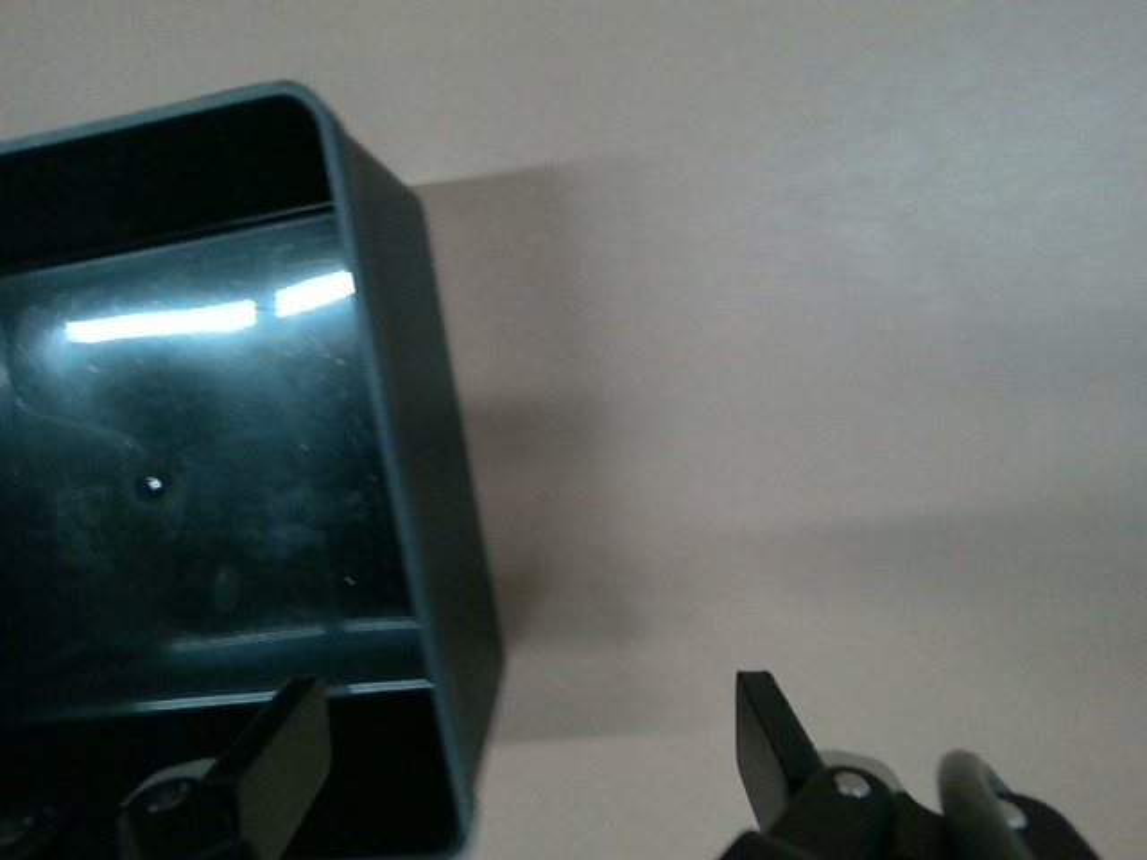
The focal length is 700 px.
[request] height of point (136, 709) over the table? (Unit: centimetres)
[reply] 1.7
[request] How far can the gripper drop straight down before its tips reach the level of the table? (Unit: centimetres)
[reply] 14.0
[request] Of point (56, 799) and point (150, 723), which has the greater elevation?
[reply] point (56, 799)
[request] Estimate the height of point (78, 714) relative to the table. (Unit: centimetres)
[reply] 1.6
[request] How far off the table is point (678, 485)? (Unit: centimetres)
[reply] 0.0
